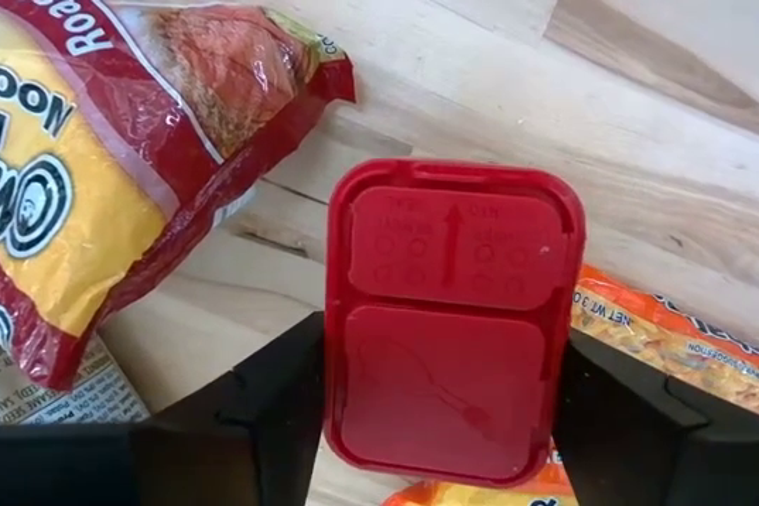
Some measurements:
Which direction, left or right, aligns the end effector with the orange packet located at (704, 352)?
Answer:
Right, as far as I can tell.
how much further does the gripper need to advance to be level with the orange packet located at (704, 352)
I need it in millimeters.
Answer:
I'd say 33 millimeters.
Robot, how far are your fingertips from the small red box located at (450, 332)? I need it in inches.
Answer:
About 0.9 inches from the small red box located at (450, 332).
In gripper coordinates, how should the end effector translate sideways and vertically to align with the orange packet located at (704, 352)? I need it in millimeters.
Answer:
The sideways and vertical offset from the gripper's axis to the orange packet located at (704, 352) is 92 millimeters to the right and 26 millimeters down.
